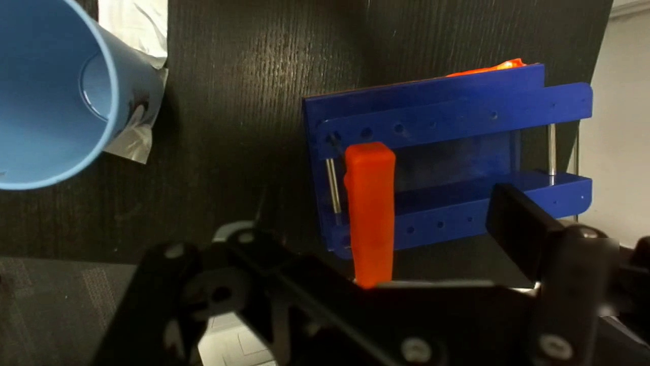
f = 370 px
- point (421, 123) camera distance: 280 millimeters
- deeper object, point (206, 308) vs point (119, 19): point (119, 19)
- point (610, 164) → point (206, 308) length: 1483 millimeters
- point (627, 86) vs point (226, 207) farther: point (627, 86)
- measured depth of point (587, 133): 1293 millimeters
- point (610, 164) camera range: 1229 millimeters
